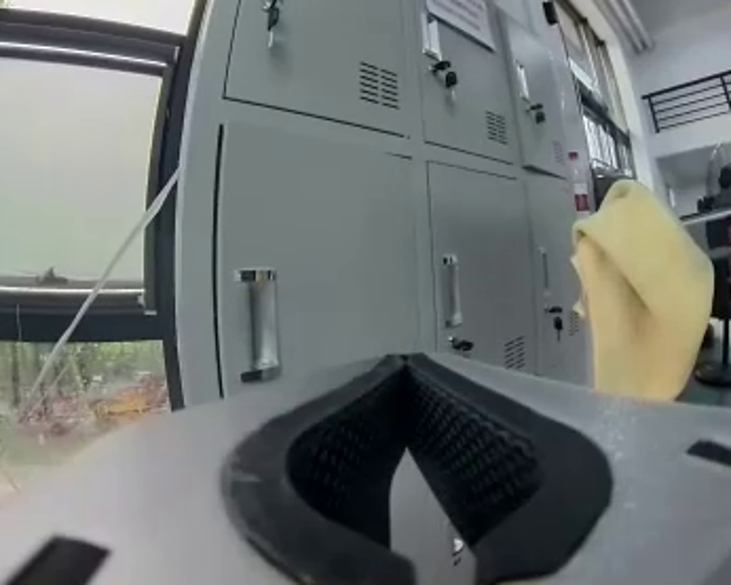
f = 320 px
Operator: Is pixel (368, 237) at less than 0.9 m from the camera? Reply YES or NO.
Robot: YES
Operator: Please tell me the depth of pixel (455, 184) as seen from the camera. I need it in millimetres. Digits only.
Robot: 480
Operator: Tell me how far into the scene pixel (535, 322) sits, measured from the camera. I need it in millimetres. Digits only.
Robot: 637
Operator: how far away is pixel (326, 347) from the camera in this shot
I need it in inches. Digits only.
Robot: 14.5
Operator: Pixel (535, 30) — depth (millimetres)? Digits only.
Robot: 1536
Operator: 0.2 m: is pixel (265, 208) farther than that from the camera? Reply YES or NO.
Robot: YES
